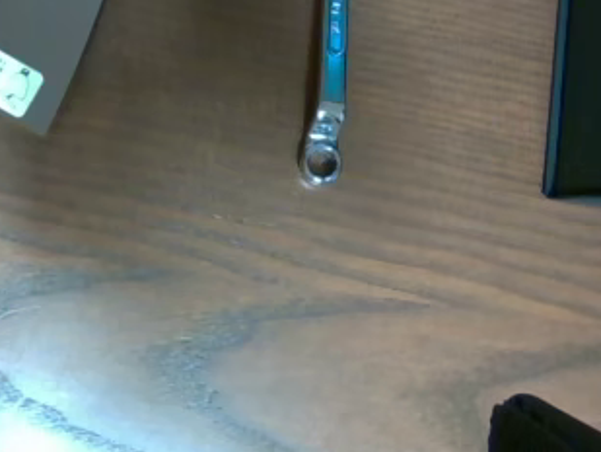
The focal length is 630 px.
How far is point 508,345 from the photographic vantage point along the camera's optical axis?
10.77 inches

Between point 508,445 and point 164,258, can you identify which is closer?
point 508,445

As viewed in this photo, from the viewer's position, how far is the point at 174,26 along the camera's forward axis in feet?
0.768

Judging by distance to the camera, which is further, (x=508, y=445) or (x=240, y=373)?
(x=240, y=373)

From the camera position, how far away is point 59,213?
0.729ft

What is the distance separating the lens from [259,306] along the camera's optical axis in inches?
9.61

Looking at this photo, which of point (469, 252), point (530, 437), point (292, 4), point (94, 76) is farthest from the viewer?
point (469, 252)

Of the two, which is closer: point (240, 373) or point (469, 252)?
point (240, 373)

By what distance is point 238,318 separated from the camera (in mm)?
242

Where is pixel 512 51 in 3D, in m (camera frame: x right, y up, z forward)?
(0.085, 0.071, 0.274)

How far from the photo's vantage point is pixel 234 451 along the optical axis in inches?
9.51

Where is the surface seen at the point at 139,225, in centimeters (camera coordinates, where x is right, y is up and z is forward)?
(-6.1, 0.0, 23.1)

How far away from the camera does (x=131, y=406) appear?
23.0 centimetres

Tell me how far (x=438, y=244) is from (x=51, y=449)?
0.168m

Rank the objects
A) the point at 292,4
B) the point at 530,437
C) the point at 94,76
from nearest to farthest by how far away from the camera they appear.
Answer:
the point at 530,437
the point at 94,76
the point at 292,4

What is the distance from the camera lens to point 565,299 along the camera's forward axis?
11.05 inches

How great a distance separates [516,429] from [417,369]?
169 millimetres

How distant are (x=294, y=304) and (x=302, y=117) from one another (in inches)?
2.85

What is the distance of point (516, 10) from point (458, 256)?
0.104m

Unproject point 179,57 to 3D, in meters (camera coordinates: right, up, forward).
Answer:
(-0.046, 0.064, 0.235)

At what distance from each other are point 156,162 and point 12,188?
5.4 cm

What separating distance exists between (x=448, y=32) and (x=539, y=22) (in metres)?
0.041

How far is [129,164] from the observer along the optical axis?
9.03 inches
